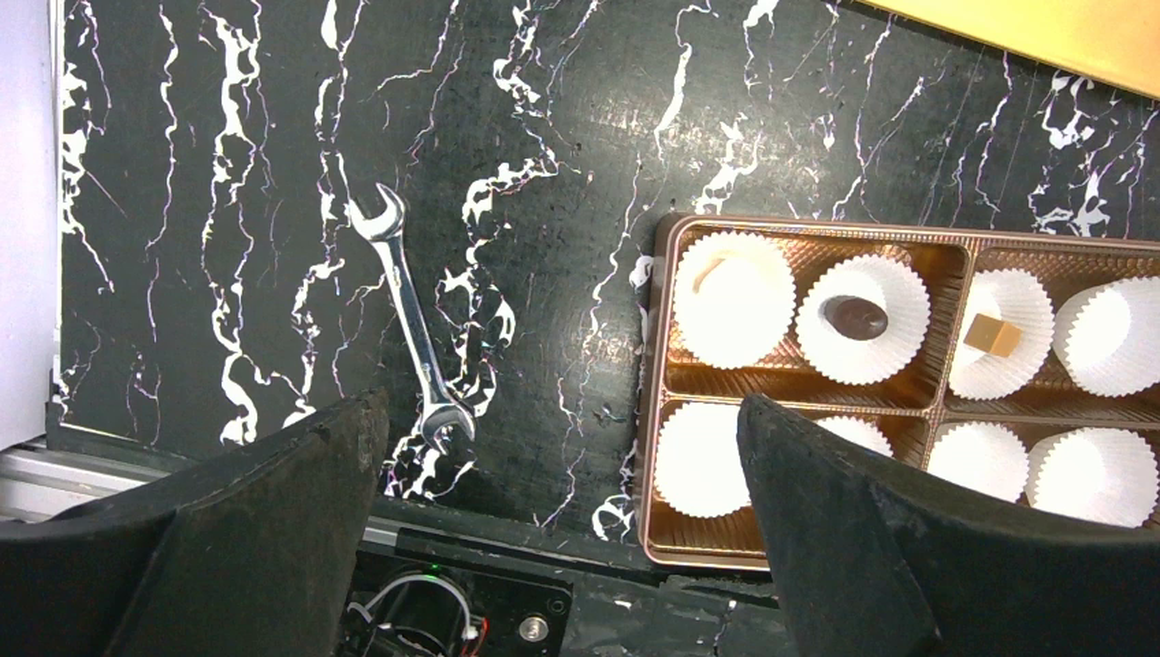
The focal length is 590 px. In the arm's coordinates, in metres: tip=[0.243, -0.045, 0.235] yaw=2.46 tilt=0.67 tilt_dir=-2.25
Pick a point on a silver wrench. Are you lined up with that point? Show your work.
Silver wrench: pixel (376, 208)
Spot straight below the gripper: (565, 287)
Error right in the picture ≈ -0.114 m
Error up in the picture ≈ 0.048 m
Picture right, in the arm's axes = (cos(yaw), sin(yaw)) = (cos(2.46), sin(2.46)) = (-0.777, 0.630)
Picture up, in the arm's axes = (-sin(yaw), cos(yaw)) = (-0.630, -0.777)
Move = error right × picture right + error up × picture up = -0.114 × (-0.777, 0.630) + 0.048 × (-0.630, -0.777) = (0.058, -0.109) m
New position = tip + move = (0.243, -0.045) + (0.058, -0.109) = (0.301, -0.154) m
Distance to move = √(0.058² + (-0.109)²) = 0.123 m
Lined up (within 0.02 m)? 0.123 ≥ 0.02, so no
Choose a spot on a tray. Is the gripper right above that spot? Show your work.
Tray: pixel (907, 404)
Spot straight below the gripper: (565, 287)
Error right in the picture ≈ 0.194 m
Error up in the picture ≈ -0.060 m
Picture right, in the arm's axes = (cos(yaw), sin(yaw)) = (cos(2.46), sin(2.46)) = (-0.777, 0.630)
Picture up, in the arm's axes = (-sin(yaw), cos(yaw)) = (-0.630, -0.777)
Move = error right × picture right + error up × picture up = 0.194 × (-0.777, 0.630) + (-0.060) × (-0.630, -0.777) = (-0.113, 0.169) m
New position = tip + move = (0.243, -0.045) + (-0.113, 0.169) = (0.130, 0.124) m
Distance to move = √((-0.113)² + 0.169²) = 0.203 m
Lined up (within 0.02 m)? 0.203 ≥ 0.02, so no
